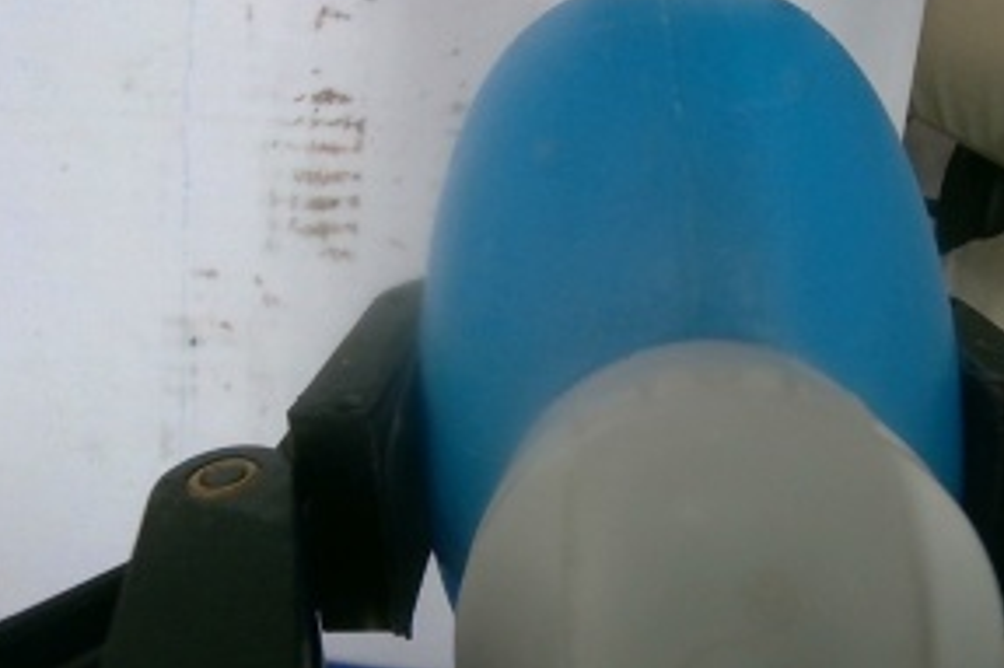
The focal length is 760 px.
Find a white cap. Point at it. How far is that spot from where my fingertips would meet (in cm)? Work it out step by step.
Where the fingertips would meet: pixel (652, 330), depth ≈ 11.4 cm
White cap: pixel (729, 543), depth ≈ 5.5 cm
Ahead = object depth - fingertip depth = 5.5 - 11.4 = -5.9 cm
Right of the fingertips ≈ 0.1 cm
Down from the fingertips ≈ 1.2 cm
Straight-line distance = √(ahead² + right² + down²) = √((-5.9)² + 0.1² + 1.2²) = 6.0 cm
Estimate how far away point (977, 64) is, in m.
0.437
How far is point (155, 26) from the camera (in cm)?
31.2
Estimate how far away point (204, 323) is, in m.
0.328
